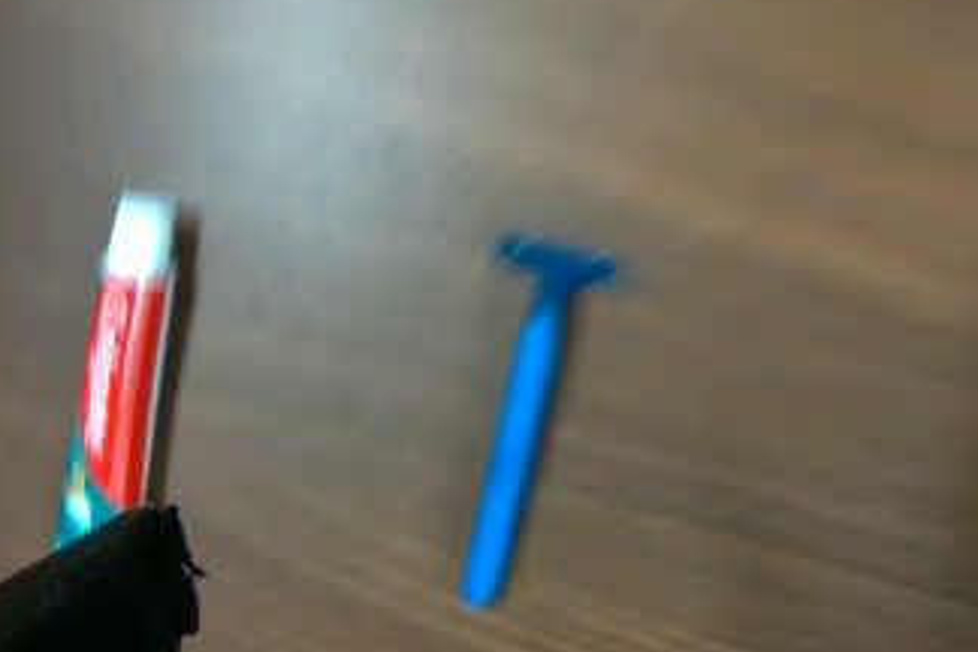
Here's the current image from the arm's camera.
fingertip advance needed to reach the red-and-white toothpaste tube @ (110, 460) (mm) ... 164
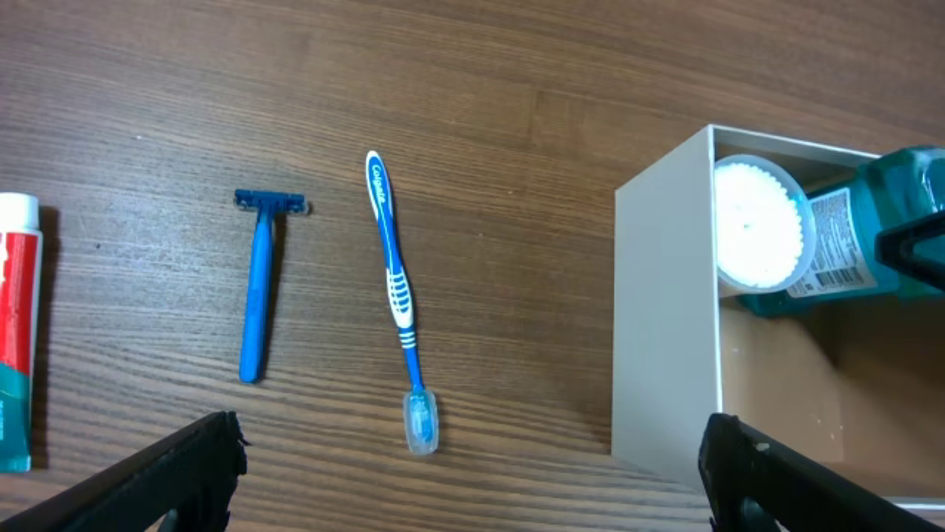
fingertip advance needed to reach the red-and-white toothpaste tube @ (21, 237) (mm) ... 161
